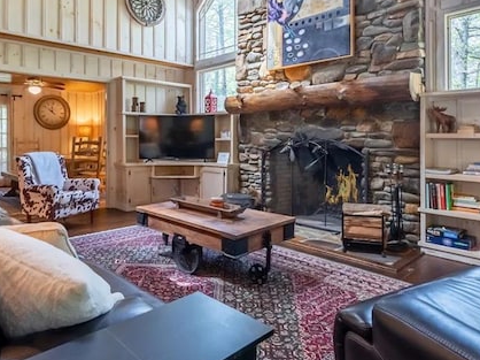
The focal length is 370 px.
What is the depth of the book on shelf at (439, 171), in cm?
340.2
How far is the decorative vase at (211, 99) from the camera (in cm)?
577.3
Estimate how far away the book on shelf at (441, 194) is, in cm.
335.9
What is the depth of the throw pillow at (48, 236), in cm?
144.6
